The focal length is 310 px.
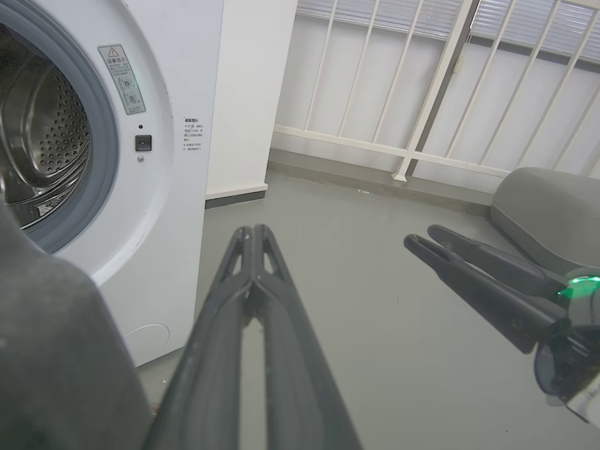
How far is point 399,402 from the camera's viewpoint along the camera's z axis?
0.714m

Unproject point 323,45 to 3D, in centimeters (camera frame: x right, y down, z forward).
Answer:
(12.0, -93.4, 159.4)

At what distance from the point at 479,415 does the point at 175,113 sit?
0.874 metres

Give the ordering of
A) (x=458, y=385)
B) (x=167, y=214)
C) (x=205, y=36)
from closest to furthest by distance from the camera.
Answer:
(x=205, y=36), (x=167, y=214), (x=458, y=385)

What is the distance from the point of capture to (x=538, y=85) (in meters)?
1.535

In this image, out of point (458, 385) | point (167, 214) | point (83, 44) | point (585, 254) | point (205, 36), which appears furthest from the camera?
point (585, 254)

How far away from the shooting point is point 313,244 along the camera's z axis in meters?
1.201

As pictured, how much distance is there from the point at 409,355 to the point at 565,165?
1504 mm

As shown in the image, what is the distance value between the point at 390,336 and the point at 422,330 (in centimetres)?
11.0

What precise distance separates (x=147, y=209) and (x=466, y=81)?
65.97 inches

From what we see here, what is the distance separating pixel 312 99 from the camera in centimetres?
174.2

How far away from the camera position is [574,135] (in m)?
1.605

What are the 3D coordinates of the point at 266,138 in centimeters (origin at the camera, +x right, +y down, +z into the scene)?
(-14.5, -37.1, 130.7)

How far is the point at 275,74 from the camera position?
46.87 inches

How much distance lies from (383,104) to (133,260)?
5.249ft

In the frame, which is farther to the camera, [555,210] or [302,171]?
[302,171]

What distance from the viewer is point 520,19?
141.1 cm

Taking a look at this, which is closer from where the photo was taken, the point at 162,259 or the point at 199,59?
the point at 199,59

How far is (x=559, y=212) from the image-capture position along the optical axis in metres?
1.198

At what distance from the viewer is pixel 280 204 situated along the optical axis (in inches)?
56.79

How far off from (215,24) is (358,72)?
1437 mm

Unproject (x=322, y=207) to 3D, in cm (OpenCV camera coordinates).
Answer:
(10.4, -8.6, 151.7)

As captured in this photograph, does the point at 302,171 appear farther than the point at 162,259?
Yes
